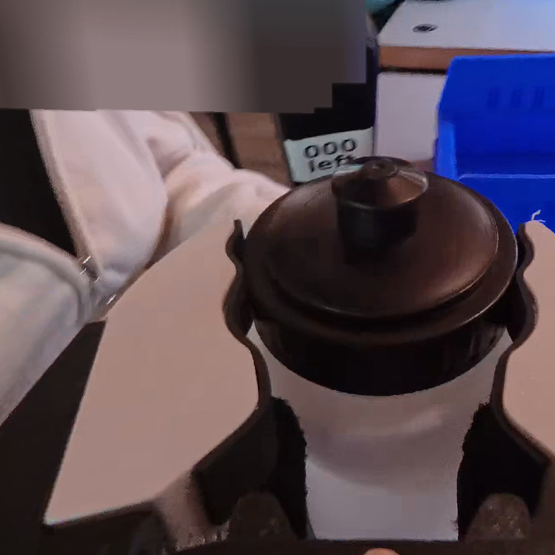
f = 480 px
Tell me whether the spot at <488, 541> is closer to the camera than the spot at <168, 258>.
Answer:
yes
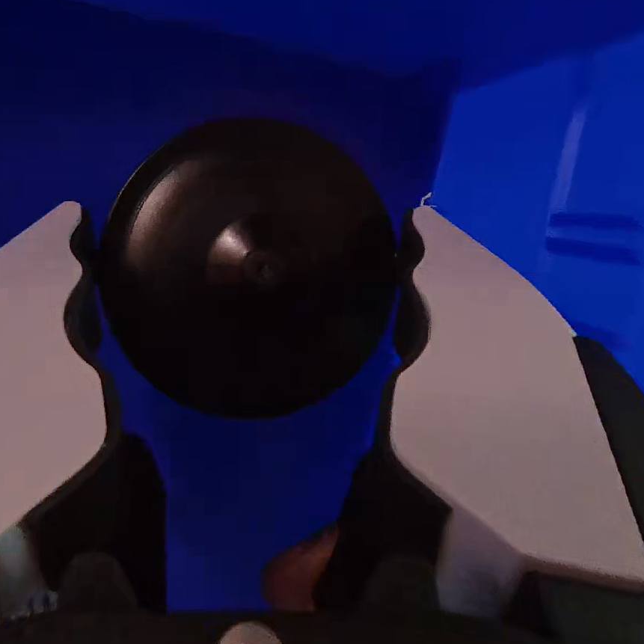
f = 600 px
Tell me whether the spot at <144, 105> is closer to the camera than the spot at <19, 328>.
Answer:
no
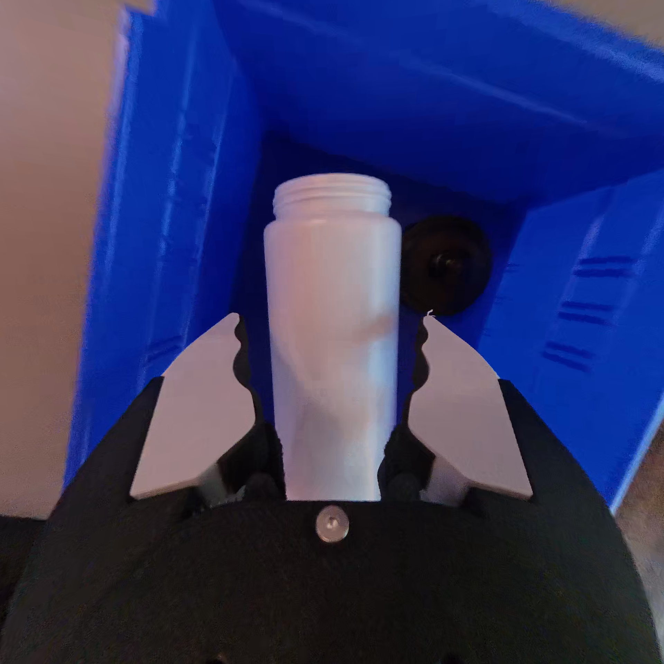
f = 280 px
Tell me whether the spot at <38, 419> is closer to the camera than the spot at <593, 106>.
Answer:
no
